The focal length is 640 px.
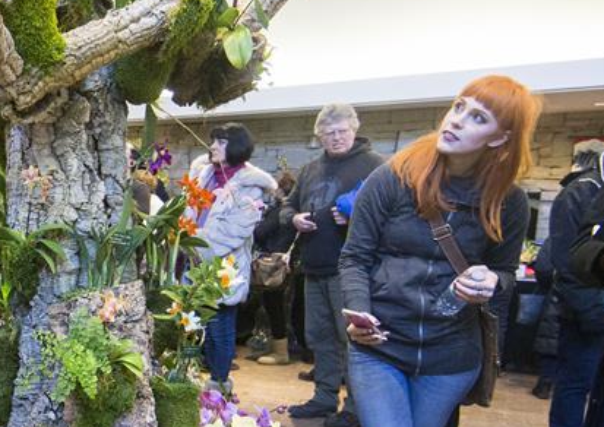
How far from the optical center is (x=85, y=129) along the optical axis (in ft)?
5.87

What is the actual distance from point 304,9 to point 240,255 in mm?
4032

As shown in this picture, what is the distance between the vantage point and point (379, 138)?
775 centimetres

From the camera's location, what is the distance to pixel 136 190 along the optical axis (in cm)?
486

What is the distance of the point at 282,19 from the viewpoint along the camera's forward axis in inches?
301

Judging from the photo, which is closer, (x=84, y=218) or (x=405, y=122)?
(x=84, y=218)

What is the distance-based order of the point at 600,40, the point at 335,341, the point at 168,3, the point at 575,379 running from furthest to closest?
the point at 600,40 > the point at 335,341 > the point at 575,379 > the point at 168,3

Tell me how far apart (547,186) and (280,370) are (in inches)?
143

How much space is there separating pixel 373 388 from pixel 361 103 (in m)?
5.17

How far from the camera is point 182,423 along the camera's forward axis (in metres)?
1.80

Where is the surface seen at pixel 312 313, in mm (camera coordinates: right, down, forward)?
(65, 715, 4415)

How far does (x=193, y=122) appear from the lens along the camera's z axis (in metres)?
8.09

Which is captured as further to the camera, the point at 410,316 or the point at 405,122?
the point at 405,122

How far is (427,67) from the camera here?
268 inches

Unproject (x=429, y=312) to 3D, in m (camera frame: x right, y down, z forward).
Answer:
(0.41, 0.33, 2.06)

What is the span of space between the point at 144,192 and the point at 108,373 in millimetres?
3423

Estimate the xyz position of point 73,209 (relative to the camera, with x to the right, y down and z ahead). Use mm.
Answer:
(-643, -5, 1770)

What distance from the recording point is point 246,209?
4197 millimetres

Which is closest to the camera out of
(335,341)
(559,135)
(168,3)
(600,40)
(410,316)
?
(168,3)

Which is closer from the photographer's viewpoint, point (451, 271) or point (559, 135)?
point (451, 271)

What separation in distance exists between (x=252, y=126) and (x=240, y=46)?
6787 mm

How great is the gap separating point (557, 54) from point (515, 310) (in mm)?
2373

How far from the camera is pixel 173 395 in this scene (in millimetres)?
1810
